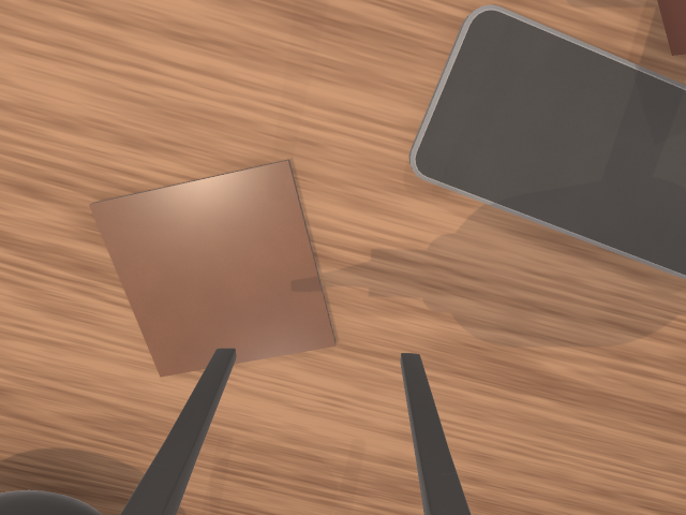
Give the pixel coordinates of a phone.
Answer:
(561,137)

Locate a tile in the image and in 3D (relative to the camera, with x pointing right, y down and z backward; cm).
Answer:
[219, 267], at (-5.9, 0.5, -21.8)

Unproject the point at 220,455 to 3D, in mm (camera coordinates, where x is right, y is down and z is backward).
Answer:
(-70, 113, -262)

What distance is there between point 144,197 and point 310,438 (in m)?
0.154

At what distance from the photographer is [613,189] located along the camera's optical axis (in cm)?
19.5

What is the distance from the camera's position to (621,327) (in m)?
0.227

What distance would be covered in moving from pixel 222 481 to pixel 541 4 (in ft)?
0.943

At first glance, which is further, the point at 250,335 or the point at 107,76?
the point at 250,335

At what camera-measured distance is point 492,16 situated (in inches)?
6.87

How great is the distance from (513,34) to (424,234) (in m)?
0.088

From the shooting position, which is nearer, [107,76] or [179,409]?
[107,76]

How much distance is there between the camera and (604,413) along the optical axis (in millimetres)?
244

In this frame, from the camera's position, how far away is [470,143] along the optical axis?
19.1 centimetres

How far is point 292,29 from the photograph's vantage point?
0.186 m

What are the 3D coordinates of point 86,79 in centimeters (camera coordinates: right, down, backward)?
(-10.9, -7.5, -19.5)

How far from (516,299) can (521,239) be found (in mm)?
31

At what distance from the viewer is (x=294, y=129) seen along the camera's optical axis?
199mm

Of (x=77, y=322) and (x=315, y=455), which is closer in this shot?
(x=77, y=322)

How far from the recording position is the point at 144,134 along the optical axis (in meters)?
0.202
